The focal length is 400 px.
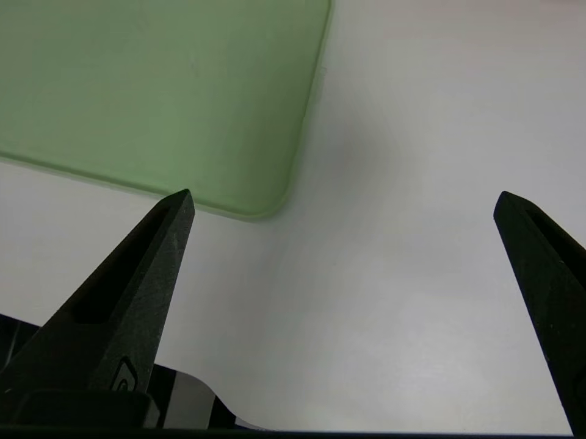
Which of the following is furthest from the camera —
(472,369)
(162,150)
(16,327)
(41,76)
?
(16,327)

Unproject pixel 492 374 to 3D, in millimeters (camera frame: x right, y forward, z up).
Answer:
(155, 300, -121)

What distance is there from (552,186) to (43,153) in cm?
44.3

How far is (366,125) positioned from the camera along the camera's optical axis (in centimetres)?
32.7

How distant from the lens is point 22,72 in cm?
38.5

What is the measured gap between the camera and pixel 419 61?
0.322m

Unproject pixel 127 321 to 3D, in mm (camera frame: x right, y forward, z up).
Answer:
(-32, 78, -20)

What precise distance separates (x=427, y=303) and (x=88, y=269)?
298 mm

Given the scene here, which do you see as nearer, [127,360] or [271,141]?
[127,360]

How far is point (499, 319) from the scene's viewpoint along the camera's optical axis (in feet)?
0.987

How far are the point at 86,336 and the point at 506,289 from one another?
0.309m

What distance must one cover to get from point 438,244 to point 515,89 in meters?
0.138

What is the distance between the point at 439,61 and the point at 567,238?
270 millimetres

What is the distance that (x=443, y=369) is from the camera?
307 mm

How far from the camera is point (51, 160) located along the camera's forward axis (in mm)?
375

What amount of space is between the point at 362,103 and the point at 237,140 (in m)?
0.111

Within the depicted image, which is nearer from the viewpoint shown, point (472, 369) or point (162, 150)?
point (472, 369)

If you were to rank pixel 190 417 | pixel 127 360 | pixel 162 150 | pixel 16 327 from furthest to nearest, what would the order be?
pixel 16 327 > pixel 190 417 > pixel 162 150 > pixel 127 360

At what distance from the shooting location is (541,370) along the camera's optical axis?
0.294 m

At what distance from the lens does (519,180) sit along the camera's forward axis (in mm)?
303

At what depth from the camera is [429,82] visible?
320 mm

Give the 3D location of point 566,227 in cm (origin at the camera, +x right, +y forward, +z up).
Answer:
(21.1, 29.6, -0.6)
